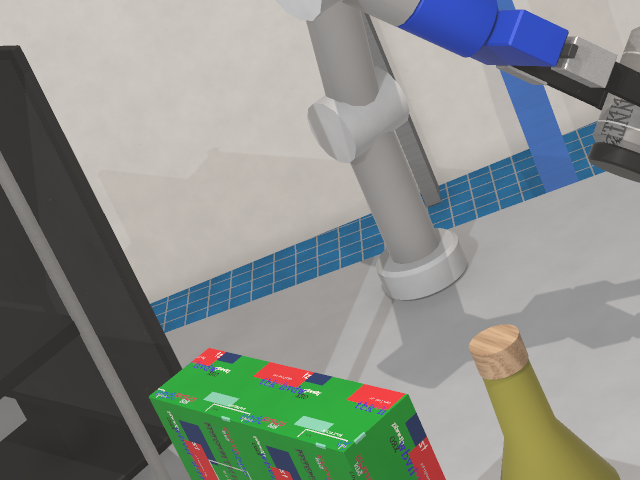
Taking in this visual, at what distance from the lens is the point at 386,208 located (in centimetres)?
169.2

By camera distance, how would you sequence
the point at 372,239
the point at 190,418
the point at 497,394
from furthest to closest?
the point at 372,239, the point at 190,418, the point at 497,394

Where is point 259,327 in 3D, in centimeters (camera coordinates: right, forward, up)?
(-6.3, 180.4, -9.1)

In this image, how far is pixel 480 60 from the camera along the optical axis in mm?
1341

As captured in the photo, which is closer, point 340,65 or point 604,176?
point 340,65

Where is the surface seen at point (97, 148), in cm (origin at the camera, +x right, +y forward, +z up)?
(-46.5, 361.4, 19.1)

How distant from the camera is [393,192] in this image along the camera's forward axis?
1684 millimetres

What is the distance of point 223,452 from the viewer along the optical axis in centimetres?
104.0

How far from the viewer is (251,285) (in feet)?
11.970

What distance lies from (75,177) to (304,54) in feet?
7.444

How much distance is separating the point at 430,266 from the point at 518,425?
0.719 meters

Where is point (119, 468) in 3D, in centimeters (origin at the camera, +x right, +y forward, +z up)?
(-19.0, 163.7, -21.6)

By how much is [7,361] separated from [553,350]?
53.4 centimetres

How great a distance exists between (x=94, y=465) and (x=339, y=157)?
1.243 ft

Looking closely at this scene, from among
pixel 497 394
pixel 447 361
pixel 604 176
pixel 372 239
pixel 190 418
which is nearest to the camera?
pixel 497 394

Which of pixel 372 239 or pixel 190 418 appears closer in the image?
pixel 190 418

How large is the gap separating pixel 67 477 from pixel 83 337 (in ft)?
1.495

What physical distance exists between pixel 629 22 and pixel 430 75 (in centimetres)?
42.9

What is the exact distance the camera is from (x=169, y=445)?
165.8 cm

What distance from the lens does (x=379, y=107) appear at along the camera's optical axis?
5.411ft

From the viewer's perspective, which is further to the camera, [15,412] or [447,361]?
[15,412]

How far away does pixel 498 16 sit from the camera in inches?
49.83

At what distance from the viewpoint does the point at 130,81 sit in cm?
356.2
